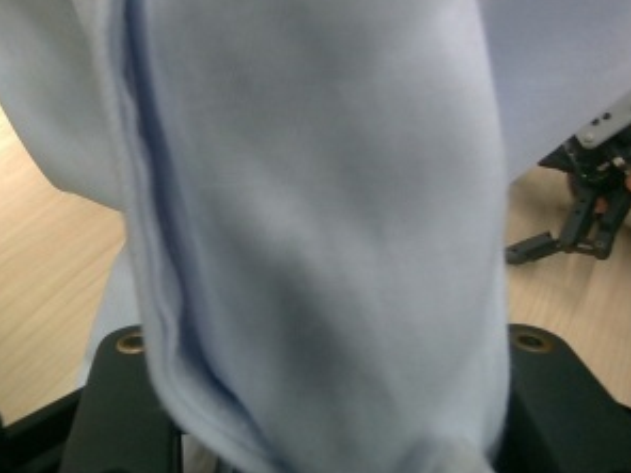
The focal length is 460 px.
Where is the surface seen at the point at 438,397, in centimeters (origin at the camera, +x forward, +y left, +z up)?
(6.0, -1.5, -2.0)

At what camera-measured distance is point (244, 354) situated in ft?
0.20

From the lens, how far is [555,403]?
0.223 ft

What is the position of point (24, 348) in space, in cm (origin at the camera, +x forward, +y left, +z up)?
(27.6, 18.6, -7.2)

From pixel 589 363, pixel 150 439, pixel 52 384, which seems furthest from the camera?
pixel 589 363

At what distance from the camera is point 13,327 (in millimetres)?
283

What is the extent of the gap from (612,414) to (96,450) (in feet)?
0.22

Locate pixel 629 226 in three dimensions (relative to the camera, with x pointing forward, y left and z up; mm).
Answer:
(474, -297, 9)

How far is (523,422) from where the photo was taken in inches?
2.59

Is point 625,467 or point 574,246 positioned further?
point 574,246

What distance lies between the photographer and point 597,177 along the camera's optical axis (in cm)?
37.3

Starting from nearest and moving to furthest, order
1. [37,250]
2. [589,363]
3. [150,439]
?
[150,439]
[37,250]
[589,363]

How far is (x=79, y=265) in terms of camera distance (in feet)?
1.05

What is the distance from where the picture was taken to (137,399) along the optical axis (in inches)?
2.50

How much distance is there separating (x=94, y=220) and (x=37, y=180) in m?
0.07

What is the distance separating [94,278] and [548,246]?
349mm

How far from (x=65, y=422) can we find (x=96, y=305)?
263mm

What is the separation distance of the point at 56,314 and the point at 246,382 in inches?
11.35

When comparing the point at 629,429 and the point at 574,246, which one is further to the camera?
the point at 574,246

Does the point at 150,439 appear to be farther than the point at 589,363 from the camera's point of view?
No

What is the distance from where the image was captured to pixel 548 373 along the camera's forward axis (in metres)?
0.07

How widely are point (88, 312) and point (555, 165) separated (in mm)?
388

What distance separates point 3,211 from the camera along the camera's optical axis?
329mm
